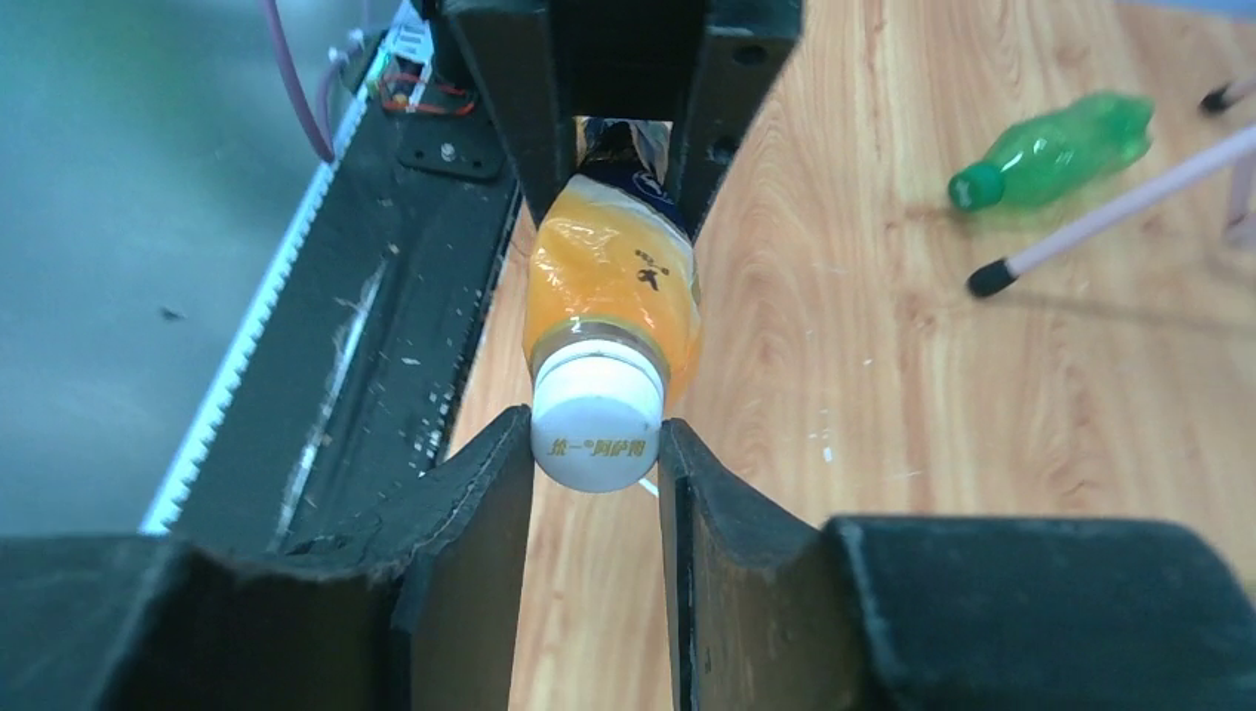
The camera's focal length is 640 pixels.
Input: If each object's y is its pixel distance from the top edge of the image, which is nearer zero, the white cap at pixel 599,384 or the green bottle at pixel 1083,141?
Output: the green bottle
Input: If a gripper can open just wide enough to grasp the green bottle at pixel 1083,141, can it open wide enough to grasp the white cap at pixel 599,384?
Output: yes
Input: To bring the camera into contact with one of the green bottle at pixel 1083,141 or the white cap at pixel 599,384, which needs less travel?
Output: the white cap
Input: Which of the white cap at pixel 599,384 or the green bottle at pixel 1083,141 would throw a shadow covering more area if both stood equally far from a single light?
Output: the green bottle
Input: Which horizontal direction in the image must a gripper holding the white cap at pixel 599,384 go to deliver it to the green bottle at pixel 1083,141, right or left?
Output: right
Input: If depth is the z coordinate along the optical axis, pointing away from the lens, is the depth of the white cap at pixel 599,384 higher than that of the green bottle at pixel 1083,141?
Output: no
